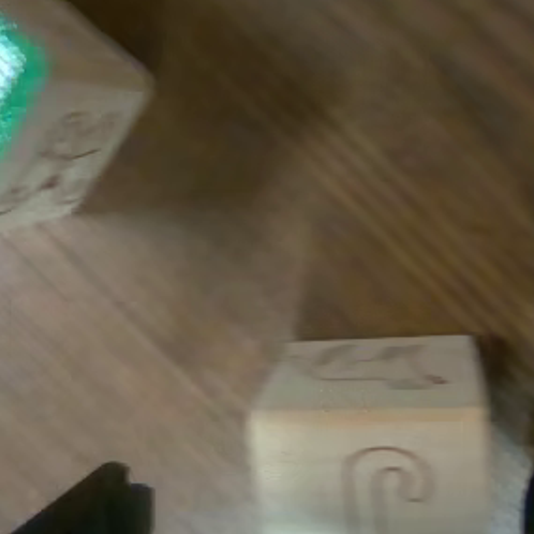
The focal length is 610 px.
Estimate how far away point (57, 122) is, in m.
0.08
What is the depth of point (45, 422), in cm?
12.1
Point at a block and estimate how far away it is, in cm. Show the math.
Position in the image: (368, 418)
Endpoints: (256, 478), (488, 473)
Apparent span = √((488 - 256)² + (478 - 473)²) = 232 px
Real span ≈ 3.0 cm
Distance from the camera = focal length · real span / apparent span = 610 · 3.0 / 232 = 7.9 cm
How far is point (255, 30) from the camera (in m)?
0.10
